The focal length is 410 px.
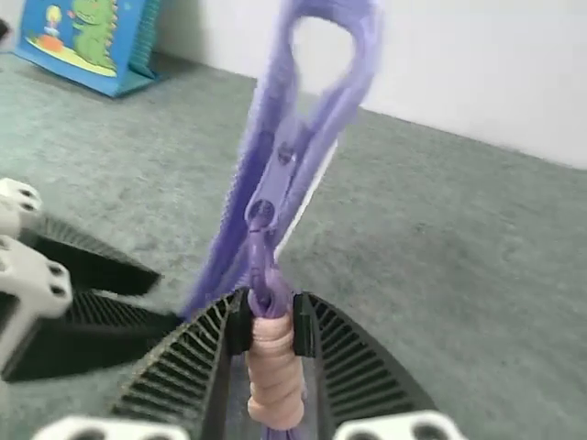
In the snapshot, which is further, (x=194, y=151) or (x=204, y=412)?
(x=194, y=151)

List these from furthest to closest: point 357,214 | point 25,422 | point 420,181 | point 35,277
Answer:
point 420,181 → point 357,214 → point 25,422 → point 35,277

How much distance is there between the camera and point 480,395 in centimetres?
26.1

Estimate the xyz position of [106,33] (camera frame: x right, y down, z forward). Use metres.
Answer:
(-0.238, -0.228, 0.505)

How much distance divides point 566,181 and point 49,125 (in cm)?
56.2

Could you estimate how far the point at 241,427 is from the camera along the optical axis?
0.24 m

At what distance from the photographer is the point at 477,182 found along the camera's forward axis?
0.42 meters

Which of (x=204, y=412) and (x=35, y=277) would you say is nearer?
(x=204, y=412)

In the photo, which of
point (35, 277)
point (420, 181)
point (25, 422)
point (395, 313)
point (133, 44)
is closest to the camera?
point (35, 277)

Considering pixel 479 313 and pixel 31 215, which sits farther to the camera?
pixel 479 313

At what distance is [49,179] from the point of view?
39.8cm

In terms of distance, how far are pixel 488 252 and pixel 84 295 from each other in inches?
12.09

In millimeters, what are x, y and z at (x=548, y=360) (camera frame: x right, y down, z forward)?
(166, 95, 280)

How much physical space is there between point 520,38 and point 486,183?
143mm

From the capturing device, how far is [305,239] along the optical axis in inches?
13.89

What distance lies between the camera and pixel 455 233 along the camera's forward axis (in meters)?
0.36

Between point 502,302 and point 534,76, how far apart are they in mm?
245

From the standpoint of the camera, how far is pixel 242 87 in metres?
0.55

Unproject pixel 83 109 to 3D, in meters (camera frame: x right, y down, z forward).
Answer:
(-0.260, -0.132, 0.494)

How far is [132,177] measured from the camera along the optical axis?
40.4 cm

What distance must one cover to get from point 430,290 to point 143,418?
0.27 metres

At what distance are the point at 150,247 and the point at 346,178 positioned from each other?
197mm

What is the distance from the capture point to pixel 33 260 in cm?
12.8
